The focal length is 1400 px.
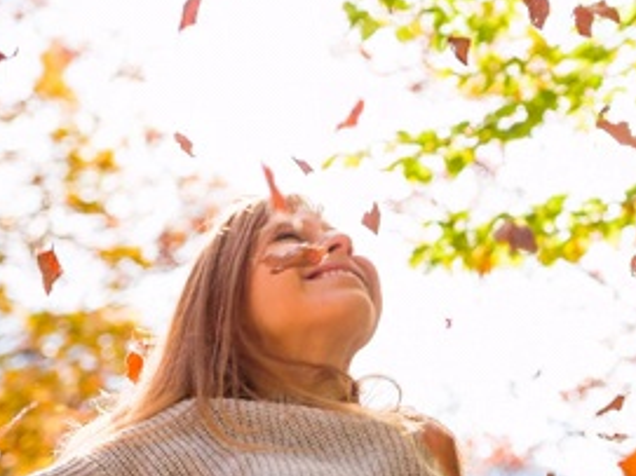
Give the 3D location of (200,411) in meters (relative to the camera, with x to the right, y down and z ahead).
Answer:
(-0.19, 0.28, 2.28)

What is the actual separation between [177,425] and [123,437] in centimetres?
9

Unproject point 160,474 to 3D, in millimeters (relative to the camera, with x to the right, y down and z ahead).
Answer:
(-242, 366, 2180)

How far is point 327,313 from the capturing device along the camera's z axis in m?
2.36

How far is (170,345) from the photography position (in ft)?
8.11

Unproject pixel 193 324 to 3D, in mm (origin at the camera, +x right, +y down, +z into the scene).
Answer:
(-214, 151, 2451)

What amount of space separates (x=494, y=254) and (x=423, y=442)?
2.18m

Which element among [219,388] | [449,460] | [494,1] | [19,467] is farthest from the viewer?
[19,467]

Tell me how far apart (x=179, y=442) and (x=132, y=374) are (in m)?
1.38

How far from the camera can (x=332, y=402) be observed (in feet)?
7.93

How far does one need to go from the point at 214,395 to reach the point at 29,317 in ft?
17.5

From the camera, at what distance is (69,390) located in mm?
7445

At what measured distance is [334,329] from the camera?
2.38 m

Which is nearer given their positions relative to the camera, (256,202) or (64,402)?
(256,202)

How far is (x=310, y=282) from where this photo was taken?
2.39 m

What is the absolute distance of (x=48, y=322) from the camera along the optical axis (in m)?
7.54

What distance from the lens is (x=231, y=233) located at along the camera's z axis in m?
2.53

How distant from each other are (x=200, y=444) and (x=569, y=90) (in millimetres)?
2380

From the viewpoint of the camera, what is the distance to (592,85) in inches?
167

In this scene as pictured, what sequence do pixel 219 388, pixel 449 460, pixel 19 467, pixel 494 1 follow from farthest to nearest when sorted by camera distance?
pixel 19 467 → pixel 494 1 → pixel 219 388 → pixel 449 460

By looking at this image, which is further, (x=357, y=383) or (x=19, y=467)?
(x=19, y=467)

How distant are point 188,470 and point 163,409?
203 mm

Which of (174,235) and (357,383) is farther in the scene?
(174,235)
